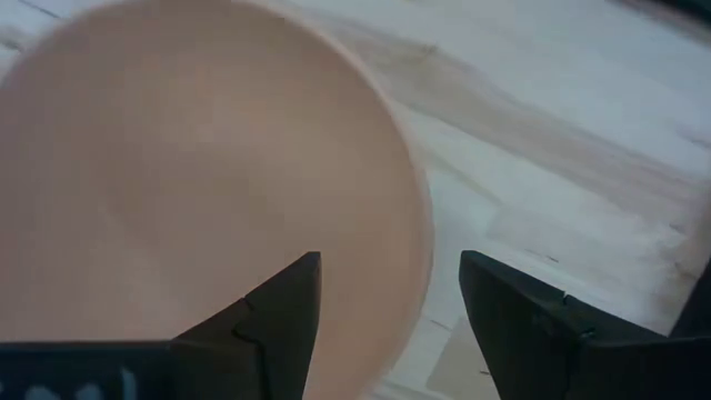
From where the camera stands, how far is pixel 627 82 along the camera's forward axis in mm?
180

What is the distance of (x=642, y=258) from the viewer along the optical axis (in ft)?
0.617

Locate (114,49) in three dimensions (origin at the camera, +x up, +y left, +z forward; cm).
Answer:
(5.0, 7.9, 11.8)

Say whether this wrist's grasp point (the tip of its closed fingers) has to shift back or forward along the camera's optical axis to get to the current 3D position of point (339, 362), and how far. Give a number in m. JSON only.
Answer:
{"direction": "forward", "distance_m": 0.021}

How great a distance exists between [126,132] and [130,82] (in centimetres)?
2.4

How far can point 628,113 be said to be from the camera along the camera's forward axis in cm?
18.2

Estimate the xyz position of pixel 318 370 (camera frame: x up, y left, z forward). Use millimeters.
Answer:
(-62, 14, 134)

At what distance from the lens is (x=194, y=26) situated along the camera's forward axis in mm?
116

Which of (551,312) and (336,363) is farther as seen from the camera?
(336,363)

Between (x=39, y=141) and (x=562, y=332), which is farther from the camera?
(x=39, y=141)

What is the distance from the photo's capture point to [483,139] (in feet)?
0.600

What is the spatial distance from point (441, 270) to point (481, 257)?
92 mm

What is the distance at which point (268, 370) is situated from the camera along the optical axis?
0.062m

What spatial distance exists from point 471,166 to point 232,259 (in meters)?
0.127

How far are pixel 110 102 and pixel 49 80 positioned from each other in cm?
1.9

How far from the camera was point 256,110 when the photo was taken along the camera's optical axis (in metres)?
0.149

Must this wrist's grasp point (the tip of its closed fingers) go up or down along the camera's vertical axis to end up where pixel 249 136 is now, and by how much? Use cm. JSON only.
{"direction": "up", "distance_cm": 4.8}

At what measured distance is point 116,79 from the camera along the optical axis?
0.126 meters

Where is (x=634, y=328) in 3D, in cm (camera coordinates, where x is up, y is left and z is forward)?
(-2.2, -4.8, 6.2)

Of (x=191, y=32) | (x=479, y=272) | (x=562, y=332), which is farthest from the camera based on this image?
(x=191, y=32)

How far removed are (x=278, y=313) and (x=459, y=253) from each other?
0.453 ft

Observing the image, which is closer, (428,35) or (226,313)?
(226,313)

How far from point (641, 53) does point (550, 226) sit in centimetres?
9.6

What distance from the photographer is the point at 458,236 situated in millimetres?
187

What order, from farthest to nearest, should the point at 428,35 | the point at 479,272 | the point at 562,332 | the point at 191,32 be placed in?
the point at 428,35
the point at 191,32
the point at 479,272
the point at 562,332

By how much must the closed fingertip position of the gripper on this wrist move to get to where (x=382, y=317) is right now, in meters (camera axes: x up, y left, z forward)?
(-0.022, 0.001, 0.018)

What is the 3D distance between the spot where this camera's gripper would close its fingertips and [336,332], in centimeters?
4.8
